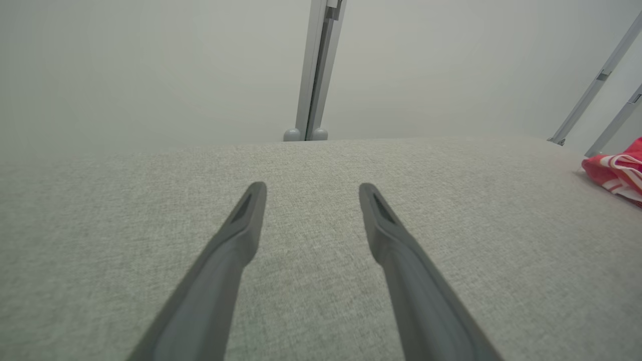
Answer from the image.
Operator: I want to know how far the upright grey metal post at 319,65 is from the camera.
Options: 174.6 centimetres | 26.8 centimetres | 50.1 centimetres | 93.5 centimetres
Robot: 50.1 centimetres
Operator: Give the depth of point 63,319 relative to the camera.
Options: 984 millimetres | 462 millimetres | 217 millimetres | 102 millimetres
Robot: 102 millimetres
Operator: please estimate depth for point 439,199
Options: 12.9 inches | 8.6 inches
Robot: 8.6 inches
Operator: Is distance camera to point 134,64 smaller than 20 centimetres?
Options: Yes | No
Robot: No
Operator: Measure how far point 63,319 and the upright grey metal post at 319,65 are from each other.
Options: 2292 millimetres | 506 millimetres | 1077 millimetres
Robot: 506 millimetres
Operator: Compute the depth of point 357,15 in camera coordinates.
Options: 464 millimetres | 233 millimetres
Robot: 464 millimetres
